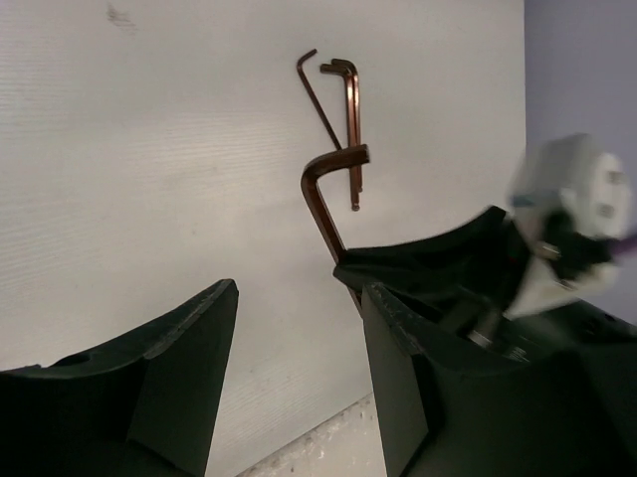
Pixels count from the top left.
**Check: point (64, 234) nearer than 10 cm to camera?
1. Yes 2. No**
2. No

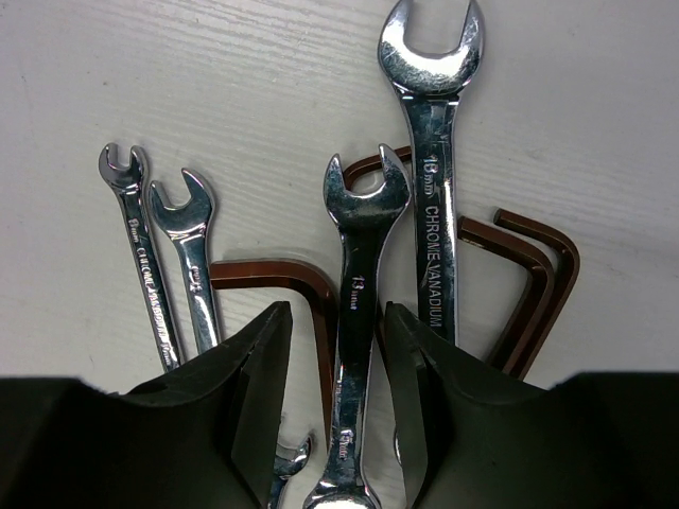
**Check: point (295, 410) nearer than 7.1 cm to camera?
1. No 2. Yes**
1. No

